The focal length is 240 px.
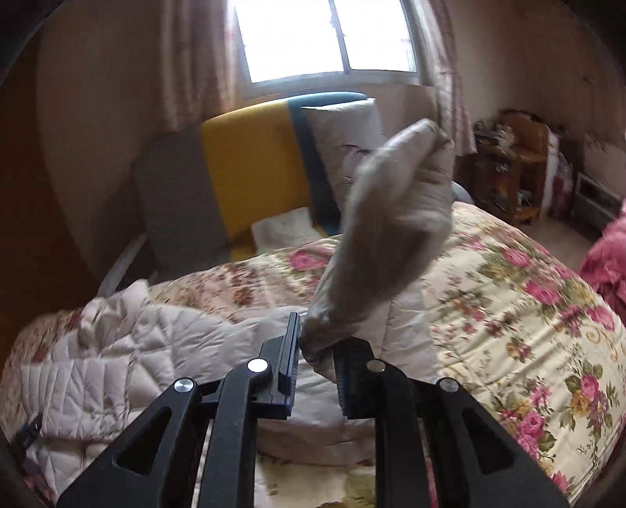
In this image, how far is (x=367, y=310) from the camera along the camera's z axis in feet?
0.28

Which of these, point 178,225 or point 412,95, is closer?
point 178,225

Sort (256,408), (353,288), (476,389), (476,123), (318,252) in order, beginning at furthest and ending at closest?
(476,123), (318,252), (476,389), (353,288), (256,408)

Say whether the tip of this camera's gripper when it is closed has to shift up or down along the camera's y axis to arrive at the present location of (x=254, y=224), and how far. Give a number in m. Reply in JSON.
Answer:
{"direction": "up", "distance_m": 0.186}

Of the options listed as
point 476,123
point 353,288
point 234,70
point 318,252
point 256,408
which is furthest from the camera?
point 476,123

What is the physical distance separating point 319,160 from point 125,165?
3.449 feet

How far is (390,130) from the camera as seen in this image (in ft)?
3.94

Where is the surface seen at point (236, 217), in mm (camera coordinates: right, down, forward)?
(-313, -184, 949)

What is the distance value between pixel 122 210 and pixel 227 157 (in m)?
0.78

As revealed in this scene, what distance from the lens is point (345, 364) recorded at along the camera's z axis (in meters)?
0.08

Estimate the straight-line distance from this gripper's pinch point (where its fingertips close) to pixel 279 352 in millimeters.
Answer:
45

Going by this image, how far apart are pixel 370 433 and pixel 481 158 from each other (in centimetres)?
179.0

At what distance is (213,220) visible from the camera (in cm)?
93.5

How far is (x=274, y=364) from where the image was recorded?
79 millimetres

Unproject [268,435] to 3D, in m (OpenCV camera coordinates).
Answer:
(-0.036, 0.141, 0.157)

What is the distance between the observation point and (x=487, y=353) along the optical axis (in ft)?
0.67

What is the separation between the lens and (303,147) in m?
0.91

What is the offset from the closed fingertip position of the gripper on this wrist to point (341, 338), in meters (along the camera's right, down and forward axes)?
(0.011, -0.006, -0.037)

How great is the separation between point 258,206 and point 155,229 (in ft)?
1.59

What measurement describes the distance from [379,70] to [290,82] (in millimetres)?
557

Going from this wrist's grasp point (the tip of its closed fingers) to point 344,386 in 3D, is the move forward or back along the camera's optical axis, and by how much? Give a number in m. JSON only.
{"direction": "back", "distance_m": 0.057}

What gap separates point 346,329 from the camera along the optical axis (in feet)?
0.30

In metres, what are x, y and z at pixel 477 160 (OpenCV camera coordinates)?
(1.156, -0.712, 1.281)

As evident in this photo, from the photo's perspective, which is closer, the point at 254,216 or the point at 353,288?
the point at 353,288

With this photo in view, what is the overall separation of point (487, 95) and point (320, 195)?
1.65 metres

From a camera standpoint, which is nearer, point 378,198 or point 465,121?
point 378,198

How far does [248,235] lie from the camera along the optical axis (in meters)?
0.98
